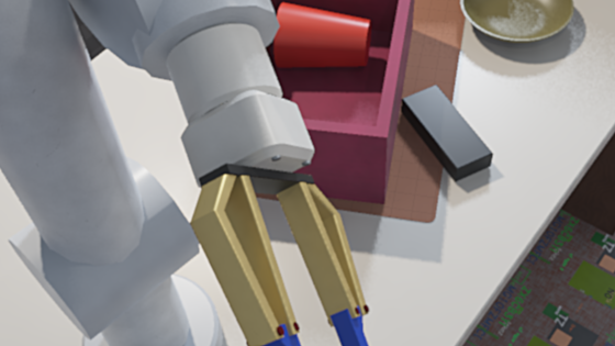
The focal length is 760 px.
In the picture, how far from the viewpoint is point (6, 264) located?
86.1 centimetres

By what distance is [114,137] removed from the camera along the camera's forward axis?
52.2 centimetres

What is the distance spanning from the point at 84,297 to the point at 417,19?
0.664m

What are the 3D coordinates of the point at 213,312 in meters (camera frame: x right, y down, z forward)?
(-0.095, 0.142, 0.770)

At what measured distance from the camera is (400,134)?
0.942m

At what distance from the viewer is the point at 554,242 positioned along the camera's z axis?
71.28 inches

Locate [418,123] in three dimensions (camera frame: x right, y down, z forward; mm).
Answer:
(135, -60, 922)

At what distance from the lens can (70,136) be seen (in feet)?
1.541

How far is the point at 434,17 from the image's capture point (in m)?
1.068

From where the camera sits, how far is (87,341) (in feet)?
2.485

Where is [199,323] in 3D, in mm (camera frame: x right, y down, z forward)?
(-109, 151, 762)

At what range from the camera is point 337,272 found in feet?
1.382

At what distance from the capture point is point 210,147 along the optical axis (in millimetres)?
393
